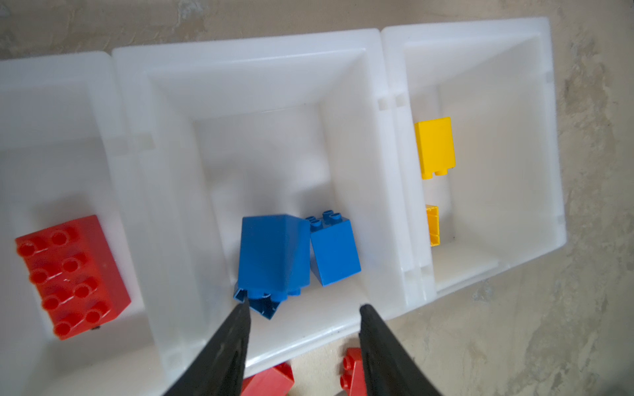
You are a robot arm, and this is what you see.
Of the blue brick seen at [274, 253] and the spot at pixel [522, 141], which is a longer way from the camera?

spot at pixel [522, 141]

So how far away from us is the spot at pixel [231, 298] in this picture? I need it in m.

0.164

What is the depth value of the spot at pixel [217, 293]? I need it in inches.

5.1

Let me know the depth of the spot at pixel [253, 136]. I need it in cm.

17.3

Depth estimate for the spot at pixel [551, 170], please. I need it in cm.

14.8

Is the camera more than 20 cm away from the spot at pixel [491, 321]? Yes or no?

yes

